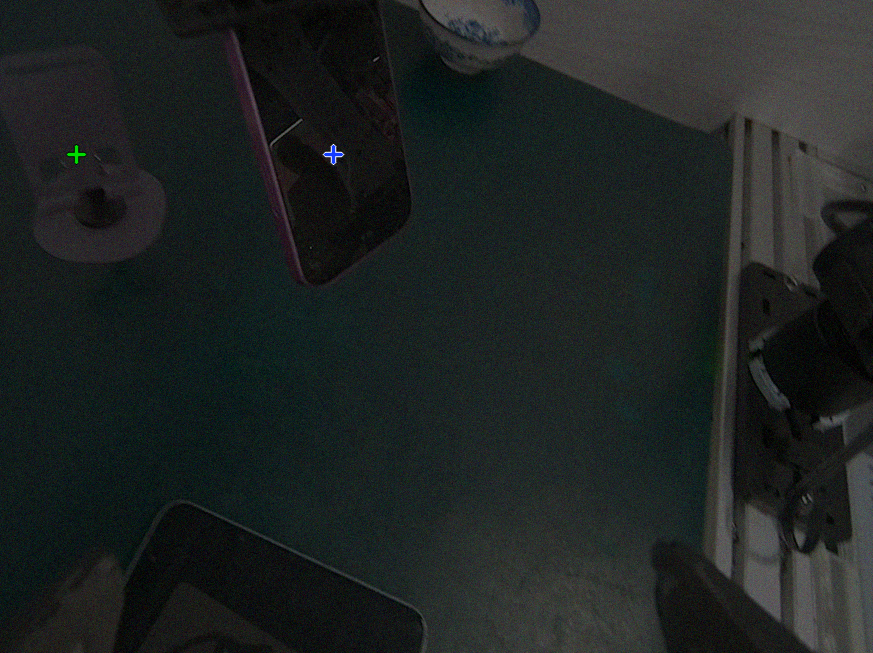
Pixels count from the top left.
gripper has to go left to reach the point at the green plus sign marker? yes
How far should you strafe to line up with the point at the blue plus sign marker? 1.8cm left
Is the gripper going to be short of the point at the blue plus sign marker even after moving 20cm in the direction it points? no
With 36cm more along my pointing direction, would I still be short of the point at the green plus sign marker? no
